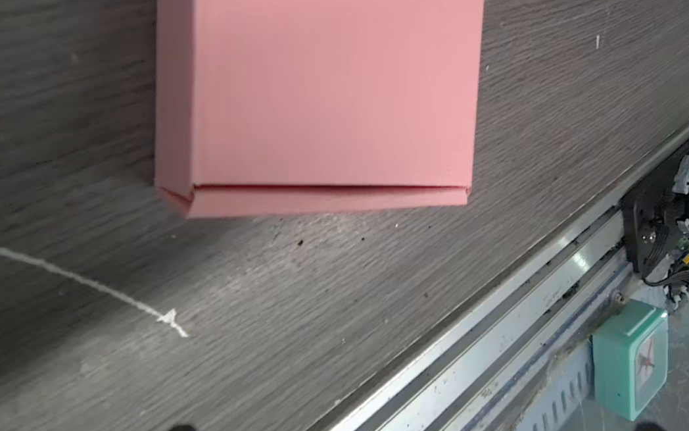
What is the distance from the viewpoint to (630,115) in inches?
12.12

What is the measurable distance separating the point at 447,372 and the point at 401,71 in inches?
6.17

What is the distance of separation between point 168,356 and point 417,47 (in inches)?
5.08

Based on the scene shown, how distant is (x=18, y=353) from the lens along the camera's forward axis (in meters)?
0.14

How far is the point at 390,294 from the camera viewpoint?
208mm

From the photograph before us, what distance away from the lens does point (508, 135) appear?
0.779 ft

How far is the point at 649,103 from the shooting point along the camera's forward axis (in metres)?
0.32

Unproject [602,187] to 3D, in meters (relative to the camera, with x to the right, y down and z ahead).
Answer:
(0.189, -0.019, 0.298)

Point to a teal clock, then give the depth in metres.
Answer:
(626, 363), 0.282 metres

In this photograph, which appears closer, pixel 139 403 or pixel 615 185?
pixel 139 403

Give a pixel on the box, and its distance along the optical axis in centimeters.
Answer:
[322, 14], 12.9 centimeters

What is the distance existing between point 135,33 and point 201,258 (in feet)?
0.23

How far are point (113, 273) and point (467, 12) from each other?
144mm

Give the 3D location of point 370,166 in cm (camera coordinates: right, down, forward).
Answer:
(1.0, -1.5, 14.3)

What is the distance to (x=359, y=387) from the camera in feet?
0.68

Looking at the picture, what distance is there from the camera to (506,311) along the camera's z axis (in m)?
0.26

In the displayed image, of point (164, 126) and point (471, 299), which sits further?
point (471, 299)

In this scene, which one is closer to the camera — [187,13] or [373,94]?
[187,13]

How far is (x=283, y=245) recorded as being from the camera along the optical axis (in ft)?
0.58
